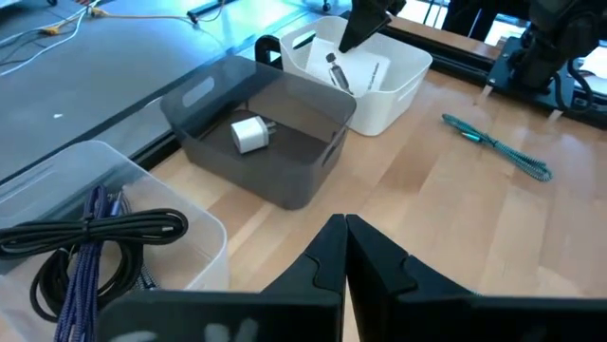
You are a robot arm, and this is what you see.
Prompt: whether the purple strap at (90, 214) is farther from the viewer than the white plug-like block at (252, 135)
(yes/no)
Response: No.

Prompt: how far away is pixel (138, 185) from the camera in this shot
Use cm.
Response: 30.9 cm.

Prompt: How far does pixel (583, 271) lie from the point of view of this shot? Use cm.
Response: 32.1 cm.

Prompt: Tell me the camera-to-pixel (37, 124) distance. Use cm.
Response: 170.5 cm.

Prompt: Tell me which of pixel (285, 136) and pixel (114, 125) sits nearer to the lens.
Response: Pixel (285, 136).

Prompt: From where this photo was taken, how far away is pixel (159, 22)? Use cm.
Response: 258.8 cm.

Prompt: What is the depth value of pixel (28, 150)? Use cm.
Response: 157.3 cm.

